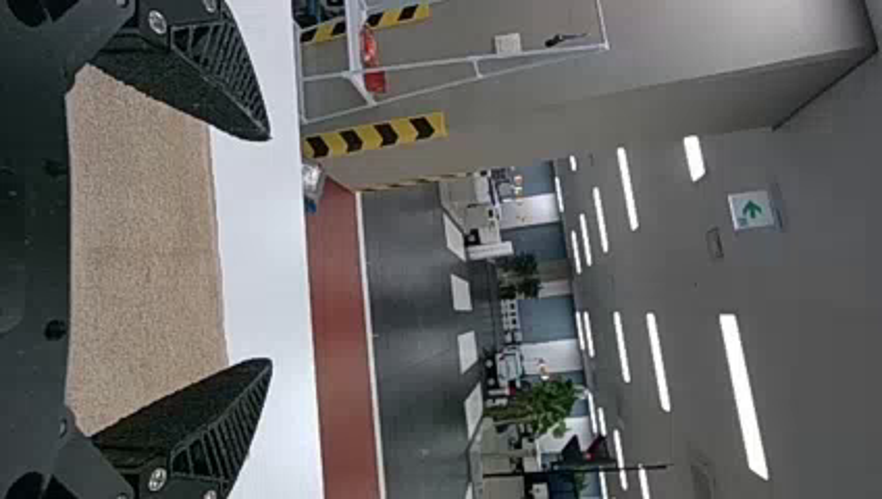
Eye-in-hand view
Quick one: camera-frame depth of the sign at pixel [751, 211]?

2.776m

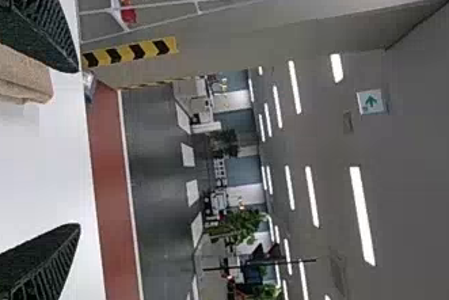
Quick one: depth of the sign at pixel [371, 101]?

2.878m

